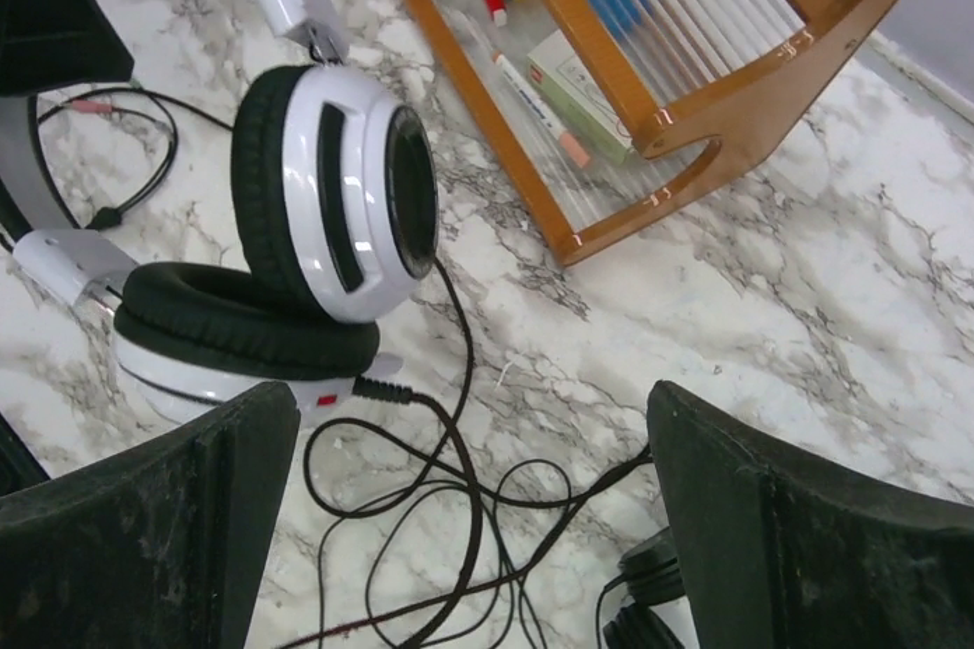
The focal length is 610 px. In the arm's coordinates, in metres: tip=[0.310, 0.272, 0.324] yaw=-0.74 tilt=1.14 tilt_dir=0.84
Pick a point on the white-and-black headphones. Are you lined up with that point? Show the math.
White-and-black headphones: pixel (221, 327)
Where the gripper would land if lowered vertically: (501, 455)
Gap right in the image ≈ -0.088 m
Gap up in the image ≈ 0.032 m
Image right, in the arm's axes = (cos(yaw), sin(yaw)) = (cos(-0.74), sin(-0.74)) = (0.738, -0.674)
Image up, in the arm's axes = (-sin(yaw), cos(yaw)) = (0.674, 0.738)
Move = gap right × image right + gap up × image up = -0.088 × (0.738, -0.674) + 0.032 × (0.674, 0.738) = (-0.043, 0.083) m
Target = tip + move = (0.310, 0.272) + (-0.043, 0.083) = (0.267, 0.355) m
Length of the move = √((-0.043)² + 0.083²) = 0.093 m
Lined up (within 0.02 m)? 0.093 ≥ 0.02, so no
